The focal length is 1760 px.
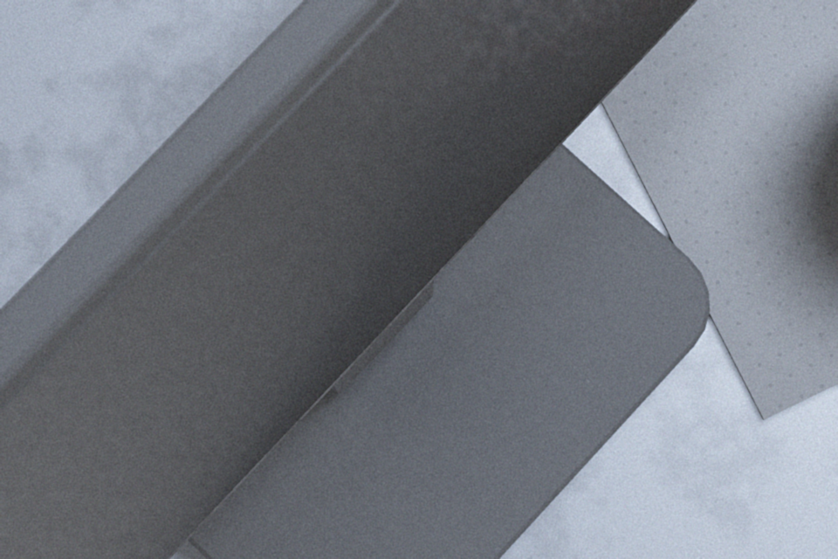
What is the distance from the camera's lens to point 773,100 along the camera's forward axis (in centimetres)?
73.2

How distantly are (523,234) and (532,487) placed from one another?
10.2cm

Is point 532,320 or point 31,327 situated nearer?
point 31,327

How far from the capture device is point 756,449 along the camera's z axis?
0.711m

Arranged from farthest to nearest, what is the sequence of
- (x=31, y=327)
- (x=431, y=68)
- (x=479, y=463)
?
(x=479, y=463)
(x=431, y=68)
(x=31, y=327)

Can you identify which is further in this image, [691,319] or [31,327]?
[691,319]

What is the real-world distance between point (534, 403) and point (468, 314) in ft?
0.147

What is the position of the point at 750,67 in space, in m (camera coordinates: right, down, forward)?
(0.138, -0.088, 0.734)

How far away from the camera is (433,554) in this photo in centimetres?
69.3

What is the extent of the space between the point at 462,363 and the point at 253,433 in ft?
0.719

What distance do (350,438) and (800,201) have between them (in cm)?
20.9

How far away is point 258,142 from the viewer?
0.260 meters

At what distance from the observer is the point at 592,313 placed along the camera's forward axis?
70.8 cm

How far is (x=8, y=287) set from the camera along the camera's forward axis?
72.2 cm

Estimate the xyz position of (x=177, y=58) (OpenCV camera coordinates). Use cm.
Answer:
(-10.1, -9.2, 73.7)

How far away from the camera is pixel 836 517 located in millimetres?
707

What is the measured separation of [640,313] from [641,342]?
0.012 meters

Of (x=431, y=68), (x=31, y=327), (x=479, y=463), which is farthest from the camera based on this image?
(x=479, y=463)

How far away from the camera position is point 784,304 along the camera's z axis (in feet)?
2.356

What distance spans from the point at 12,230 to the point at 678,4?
31.1cm

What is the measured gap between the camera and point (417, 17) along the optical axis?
28.0 centimetres

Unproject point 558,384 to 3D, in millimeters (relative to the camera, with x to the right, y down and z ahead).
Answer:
(56, 42, 703)
